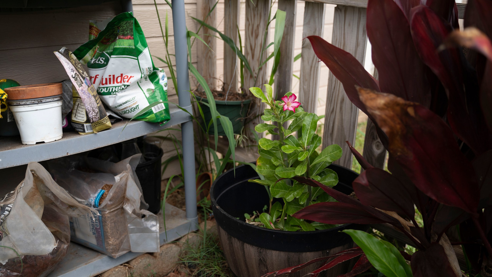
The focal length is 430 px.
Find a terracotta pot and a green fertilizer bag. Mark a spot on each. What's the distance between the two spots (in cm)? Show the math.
Terracotta pot: at (34, 91), depth ≈ 134.9 cm
Green fertilizer bag: at (124, 69), depth ≈ 157.6 cm
Offset in the image plane ≈ 24.4 cm
Depth offset = 157.6 - 134.9 = 22.7 cm
Straight-line distance = √(offset in the image plane² + depth offset²) = √(24.4² + 22.7²) = 33.3 cm
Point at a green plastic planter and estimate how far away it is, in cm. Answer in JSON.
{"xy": [228, 112], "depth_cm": 202.4}
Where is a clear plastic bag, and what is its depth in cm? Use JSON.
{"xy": [110, 205], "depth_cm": 162.9}
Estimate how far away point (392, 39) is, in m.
1.043
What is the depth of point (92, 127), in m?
1.509
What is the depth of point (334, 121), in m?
1.790
